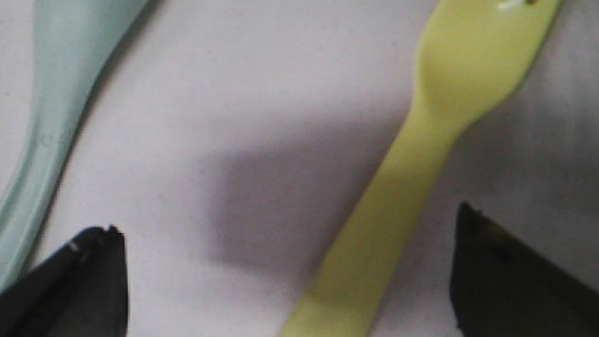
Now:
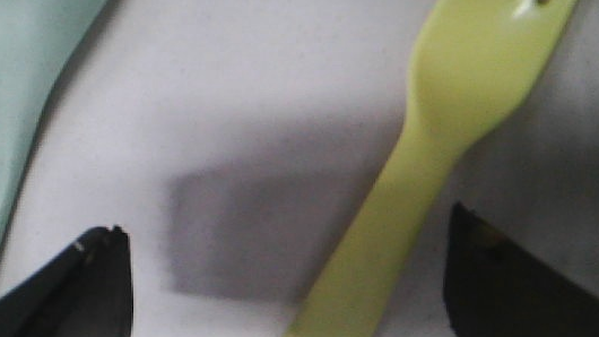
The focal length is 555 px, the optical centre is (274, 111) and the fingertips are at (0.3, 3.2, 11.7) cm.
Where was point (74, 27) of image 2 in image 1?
[122, 18]
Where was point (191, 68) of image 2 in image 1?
[223, 57]
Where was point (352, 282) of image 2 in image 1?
[362, 249]
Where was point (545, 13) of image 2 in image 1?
[533, 11]
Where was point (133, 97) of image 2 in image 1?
[171, 82]
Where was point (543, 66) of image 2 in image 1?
[532, 56]
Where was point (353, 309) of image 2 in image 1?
[361, 276]
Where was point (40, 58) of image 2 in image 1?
[91, 43]
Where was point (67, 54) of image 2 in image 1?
[115, 42]
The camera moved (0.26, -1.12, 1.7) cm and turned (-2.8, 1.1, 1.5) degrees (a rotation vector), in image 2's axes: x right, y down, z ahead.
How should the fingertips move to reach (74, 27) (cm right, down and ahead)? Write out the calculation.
In image 1: (122, 18)
Lens distortion: small
With the camera's turn undone = (122, 18) rotated by (2.8, -1.1, -1.5) degrees = (106, -7)
Shift in y = -7 - 27 = -34 px
Pixels from centre = -7 - 111 = -118 px
Depth = (focal length * move down - pixels from centre * move ahead) / shift = (555 * (-1.12) - (-118) * 1.7) / (-34) = (-621.6 - (-200.6)) / (-34) = -421 / (-34) = 12.4 cm
Right of the camera = (x - centre x) * depth / focal length = (74 - 274) * 12.4 / 555 = -4.5 cm
Down from the camera = (y - centre y) * depth / focal length = (27 - 111) * 12.4 / 555 = -1.9 cm
Offset = (right, down, depth) - fingertips = (-4.5, -1.9, 12.4) - (0.3, 3.2, 11.7) = (-4.8, -5.1, 0.7) cm
If I closed now, would that point be between the fingertips? no
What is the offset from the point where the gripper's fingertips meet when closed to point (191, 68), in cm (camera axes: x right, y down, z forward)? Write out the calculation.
In image 1: (223, 57)
Lens distortion: small
With the camera's turn undone = (223, 57) rotated by (2.8, -1.1, -1.5) degrees = (210, 31)
Shift in y = 31 - 68 = -37 px
Pixels from centre = 31 - 111 = -80 px
Depth = (focal length * move down - pixels from centre * move ahead) / shift = (555 * (-1.12) - (-80) * 1.7) / (-37) = (-621.6 - (-136)) / (-37) = -485.6 / (-37) = 13.1 cm
Right of the camera = (x - centre x) * depth / focal length = (191 - 274) * 13.1 / 555 = -2.0 cm
Down from the camera = (y - centre y) * depth / focal length = (68 - 111) * 13.1 / 555 = -1.0 cm
Offset = (right, down, depth) - fingertips = (-2.0, -1.0, 13.1) - (0.3, 3.2, 11.7) = (-2.3, -4.2, 1.4) cm
If I closed now, would that point be between the fingertips? no
